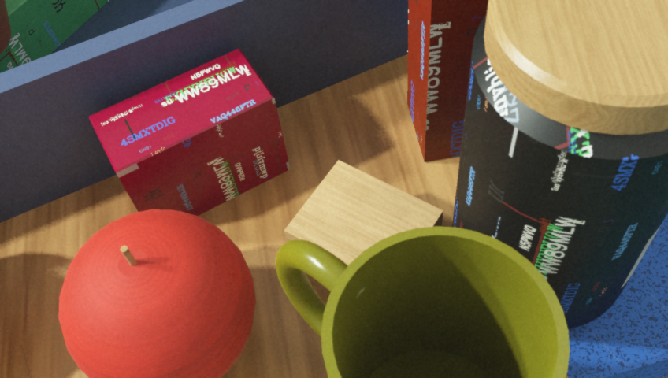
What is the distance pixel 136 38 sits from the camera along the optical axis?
302 mm

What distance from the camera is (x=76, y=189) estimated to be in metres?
0.35

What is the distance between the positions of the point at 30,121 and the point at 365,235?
0.15 meters

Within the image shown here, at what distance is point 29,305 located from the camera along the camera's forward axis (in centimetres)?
32.0

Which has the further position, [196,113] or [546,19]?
[196,113]

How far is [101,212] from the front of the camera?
344mm

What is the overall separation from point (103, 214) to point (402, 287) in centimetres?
17.1

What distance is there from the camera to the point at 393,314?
25.4cm

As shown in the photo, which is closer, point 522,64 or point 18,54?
point 522,64

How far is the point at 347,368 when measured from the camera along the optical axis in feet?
0.80

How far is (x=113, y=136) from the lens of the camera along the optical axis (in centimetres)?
29.9

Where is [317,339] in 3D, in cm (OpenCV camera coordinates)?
(-0.7, 6.3, 30.0)

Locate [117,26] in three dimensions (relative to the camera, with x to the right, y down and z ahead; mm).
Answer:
(-124, -93, 413)

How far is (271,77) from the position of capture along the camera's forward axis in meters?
0.35

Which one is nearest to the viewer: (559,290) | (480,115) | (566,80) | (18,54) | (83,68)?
(566,80)

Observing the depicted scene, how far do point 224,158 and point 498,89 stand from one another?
0.15 m

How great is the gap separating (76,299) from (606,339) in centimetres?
20.6
